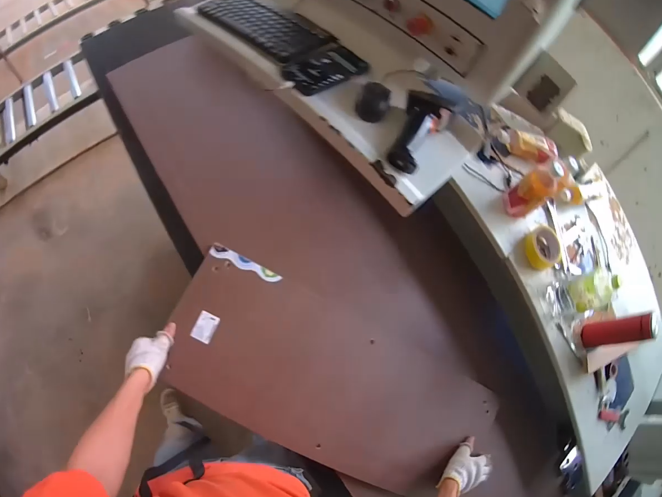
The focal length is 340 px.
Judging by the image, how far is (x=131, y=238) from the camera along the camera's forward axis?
146.4 cm

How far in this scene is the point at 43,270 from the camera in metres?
1.292

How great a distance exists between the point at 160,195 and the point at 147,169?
0.093m

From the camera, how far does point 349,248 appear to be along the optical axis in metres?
0.743

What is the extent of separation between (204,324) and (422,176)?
49.7 centimetres

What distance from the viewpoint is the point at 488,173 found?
761 mm

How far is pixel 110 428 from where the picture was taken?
1.250ft

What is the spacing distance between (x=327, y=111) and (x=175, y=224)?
0.442 metres

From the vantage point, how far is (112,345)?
1318 mm

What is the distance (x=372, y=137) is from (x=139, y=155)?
61.5cm

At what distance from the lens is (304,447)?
24.12 inches

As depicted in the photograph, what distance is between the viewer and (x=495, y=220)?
71.7 cm

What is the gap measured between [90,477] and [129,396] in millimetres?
222

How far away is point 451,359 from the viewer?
736 mm

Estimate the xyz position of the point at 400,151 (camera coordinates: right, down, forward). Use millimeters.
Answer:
(112, -149, 510)

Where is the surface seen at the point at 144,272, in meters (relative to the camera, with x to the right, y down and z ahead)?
(-0.877, 0.102, 1.449)

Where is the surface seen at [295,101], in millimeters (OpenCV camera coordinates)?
(-50, -242, 529)
